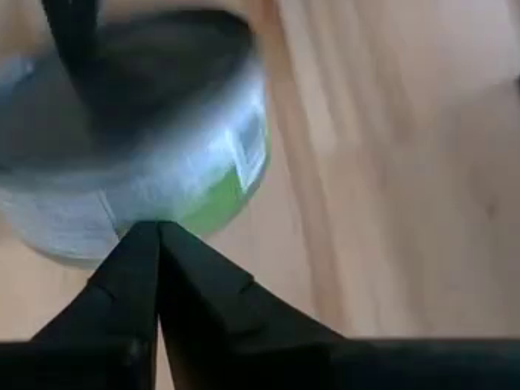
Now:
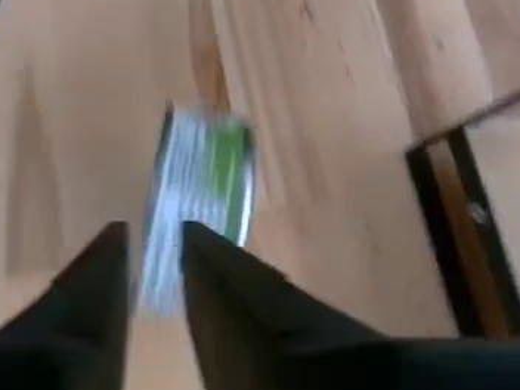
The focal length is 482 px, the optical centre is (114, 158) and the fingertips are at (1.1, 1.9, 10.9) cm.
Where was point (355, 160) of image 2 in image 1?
[452, 86]
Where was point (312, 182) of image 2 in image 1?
[395, 115]
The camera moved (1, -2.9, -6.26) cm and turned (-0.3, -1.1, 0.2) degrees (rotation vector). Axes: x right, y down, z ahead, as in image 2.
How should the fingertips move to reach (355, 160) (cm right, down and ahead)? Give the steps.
Match in image 1: (452, 86)
Lens distortion: small
Corrected for the turn = (452, 86) rotated by (0.3, 1.1, -0.2) degrees = (466, 81)
Shift in x = 466 - 355 = 111 px
Pixels from centre = 466 - 114 = 352 px
Depth = (focal length * move right - pixels from centre * move ahead) / shift = (482 * 1 - 352 * (-6.26)) / 111 = (482 - (-2203.52)) / 111 = 2685.52 / 111 = 24.2 cm
Right of the camera = (x - centre x) * depth / focal length = (355 - 114) * 24.2 / 482 = 12.1 cm
Down from the camera = (y - centre y) * depth / focal length = (160 - 158) * 24.2 / 482 = 0.1 cm
From the fingertips = (right, down, depth) - fingertips = (12.1, 0.1, 24.2) - (1.1, 1.9, 10.9) = (11.0, -1.8, 13.3) cm
Is that point where the fingertips would close? no
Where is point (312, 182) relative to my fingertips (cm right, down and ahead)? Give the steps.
Match in image 1: (395, 115)
Lens distortion: small
Corrected for the turn = (395, 115) rotated by (0.3, 1.1, -0.2) degrees = (408, 111)
Shift in x = 408 - 312 = 96 px
Pixels from centre = 408 - 114 = 294 px
Depth = (focal length * move right - pixels from centre * move ahead) / shift = (482 * 1 - 294 * (-6.26)) / 96 = (482 - (-1840.44)) / 96 = 2322.44 / 96 = 24.2 cm
Right of the camera = (x - centre x) * depth / focal length = (312 - 114) * 24.2 / 482 = 9.9 cm
Down from the camera = (y - centre y) * depth / focal length = (182 - 158) * 24.2 / 482 = 1.2 cm
From the fingertips = (right, down, depth) - fingertips = (9.9, 1.2, 24.2) - (1.1, 1.9, 10.9) = (8.8, -0.7, 13.3) cm
Is that point where the fingertips would close? no
